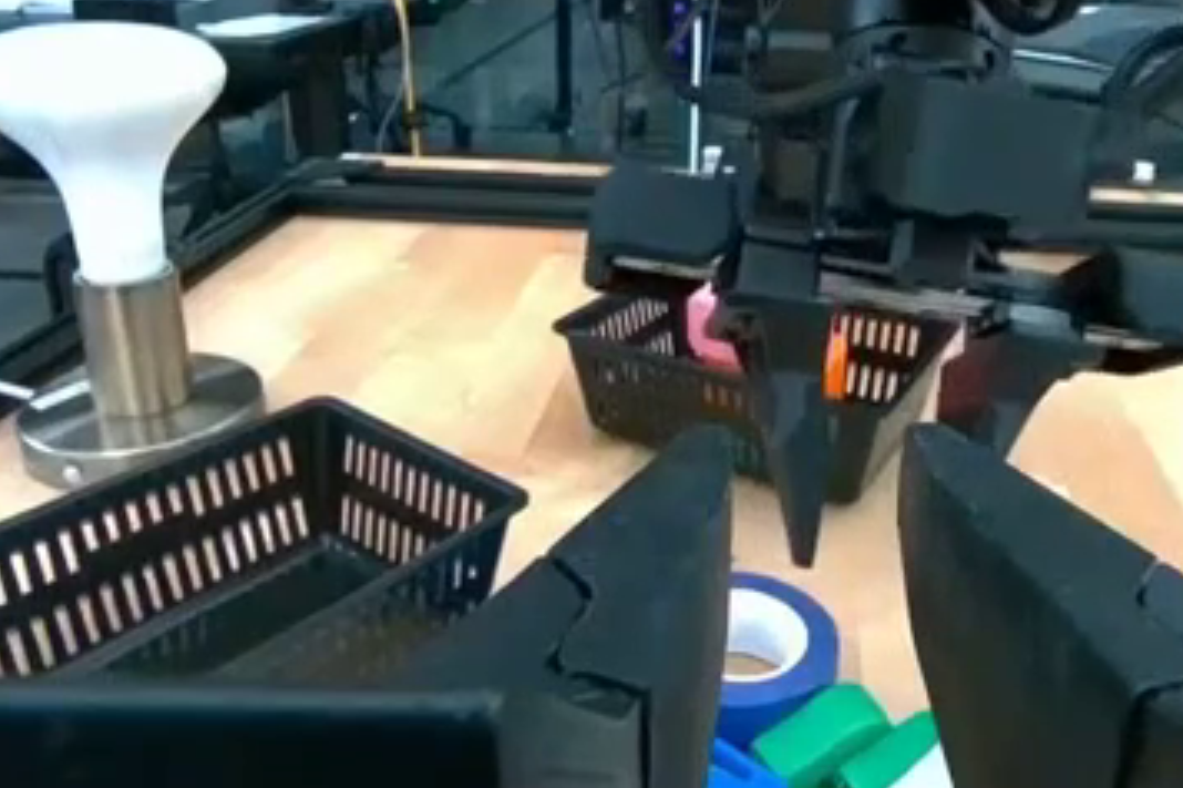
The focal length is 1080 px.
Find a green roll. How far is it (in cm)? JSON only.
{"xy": [822, 736], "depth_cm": 29.8}
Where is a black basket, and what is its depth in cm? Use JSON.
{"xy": [270, 560], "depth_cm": 38.8}
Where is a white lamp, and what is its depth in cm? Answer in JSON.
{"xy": [91, 91], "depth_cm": 39.7}
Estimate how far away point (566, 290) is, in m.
0.668
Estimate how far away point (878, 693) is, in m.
0.347
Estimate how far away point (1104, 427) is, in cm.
52.0
